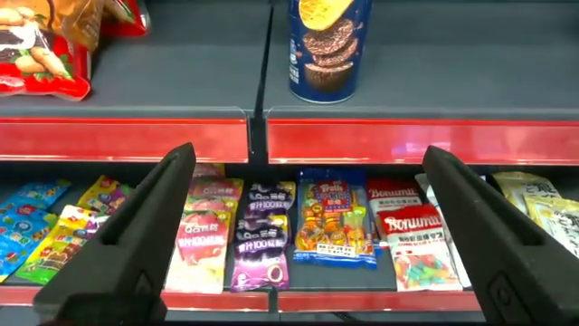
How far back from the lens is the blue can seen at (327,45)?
Its depth is about 23.4 cm.
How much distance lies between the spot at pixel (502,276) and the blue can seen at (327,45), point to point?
Estimated: 20.1 cm.
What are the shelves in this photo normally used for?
They are normally used for holding and displaying products such as snacks.
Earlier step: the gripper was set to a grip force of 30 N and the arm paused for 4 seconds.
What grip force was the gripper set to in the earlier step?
The gripper was set to a grip force of 30 N.
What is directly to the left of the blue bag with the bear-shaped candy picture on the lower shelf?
Small purple candy packets are directly to its left.
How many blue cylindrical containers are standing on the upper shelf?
There is one blue cylindrical container on the upper shelf.
